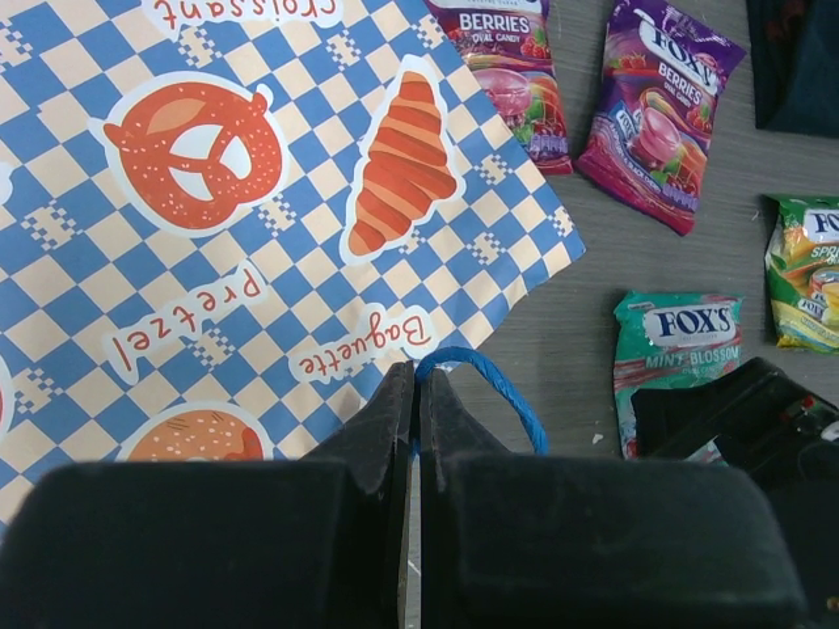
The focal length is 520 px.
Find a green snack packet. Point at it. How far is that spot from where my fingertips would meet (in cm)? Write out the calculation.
Where the fingertips would meet: pixel (411, 376), depth ≈ 14.9 cm
Green snack packet: pixel (802, 256), depth ≈ 47.9 cm
Ahead = object depth - fingertip depth = 47.9 - 14.9 = 33.0 cm
Right of the fingertips ≈ 36.3 cm
Down from the fingertips ≈ -7.5 cm
Straight-line distance = sqrt(ahead^2 + right^2 + down^2) = sqrt(33.0^2 + 36.3^2 + (-7.5)^2) = 49.6 cm
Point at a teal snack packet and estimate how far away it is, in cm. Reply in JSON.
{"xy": [679, 340], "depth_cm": 40.5}
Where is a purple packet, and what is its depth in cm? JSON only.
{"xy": [669, 66], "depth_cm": 41.5}
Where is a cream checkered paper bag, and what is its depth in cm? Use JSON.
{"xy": [269, 199], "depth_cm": 18.1}
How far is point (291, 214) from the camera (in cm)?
18.4
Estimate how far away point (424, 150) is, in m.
0.202
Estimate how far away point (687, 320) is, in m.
0.411
